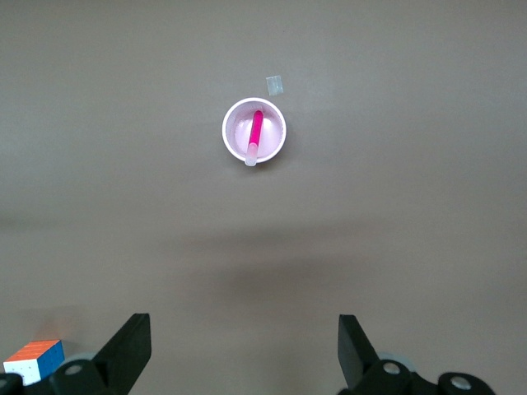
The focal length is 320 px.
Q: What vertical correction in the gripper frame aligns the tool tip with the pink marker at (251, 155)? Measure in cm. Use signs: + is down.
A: -10
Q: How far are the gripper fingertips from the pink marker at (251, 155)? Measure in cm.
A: 31
